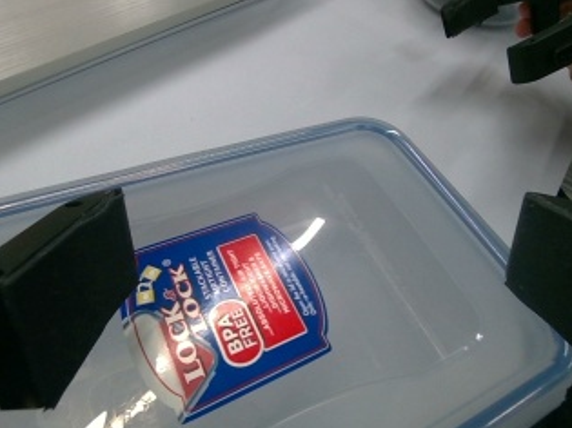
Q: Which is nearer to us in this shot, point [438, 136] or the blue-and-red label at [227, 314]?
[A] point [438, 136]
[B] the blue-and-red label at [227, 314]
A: [B] the blue-and-red label at [227, 314]
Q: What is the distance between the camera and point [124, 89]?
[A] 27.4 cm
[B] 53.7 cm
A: [A] 27.4 cm
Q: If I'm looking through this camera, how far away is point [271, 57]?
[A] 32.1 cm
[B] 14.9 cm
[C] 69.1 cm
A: [A] 32.1 cm
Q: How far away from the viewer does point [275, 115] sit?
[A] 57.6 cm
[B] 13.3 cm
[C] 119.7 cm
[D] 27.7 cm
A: [D] 27.7 cm
